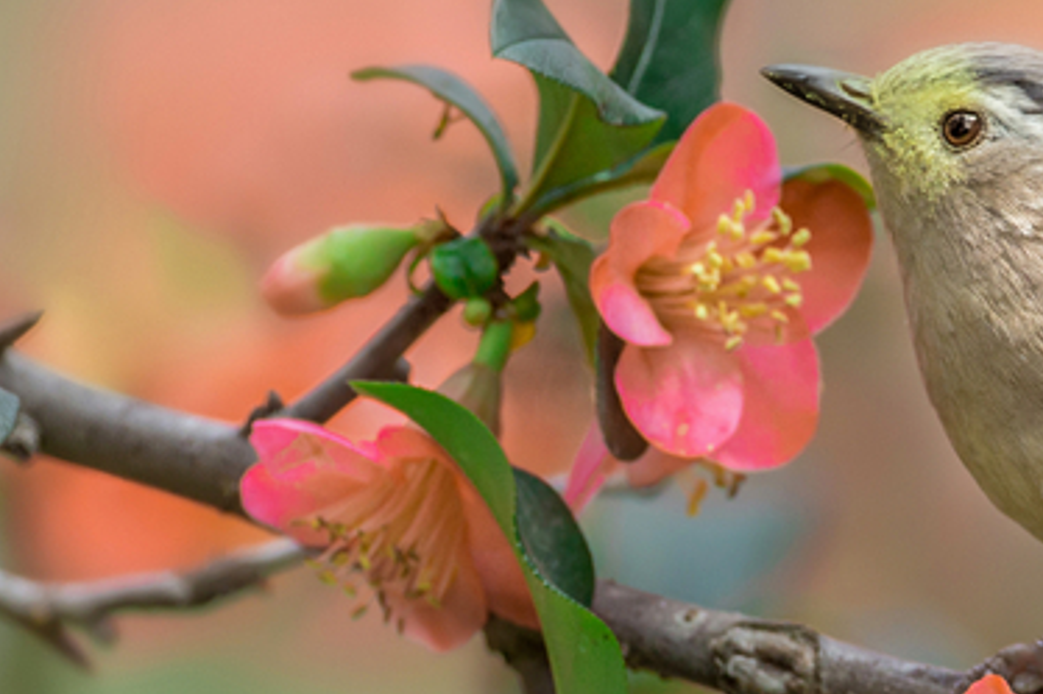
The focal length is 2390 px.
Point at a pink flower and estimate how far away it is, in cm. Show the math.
Position in the image: (729, 294)
Edge pixels: (712, 461), (748, 112)
Size in the image = √((748 - 712)² + (461 - 112)²) = 351 px
Real size ≈ 3.5 cm
Distance from the camera = focal length × real size / size in the image = 2390 × 3.5 / 351 = 23.8 cm
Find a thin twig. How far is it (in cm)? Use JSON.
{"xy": [9, 586], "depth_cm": 30.9}
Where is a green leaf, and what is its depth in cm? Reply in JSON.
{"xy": [564, 650], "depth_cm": 21.9}
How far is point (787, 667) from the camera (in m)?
0.244
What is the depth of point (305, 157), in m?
0.377
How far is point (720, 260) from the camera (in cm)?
23.6
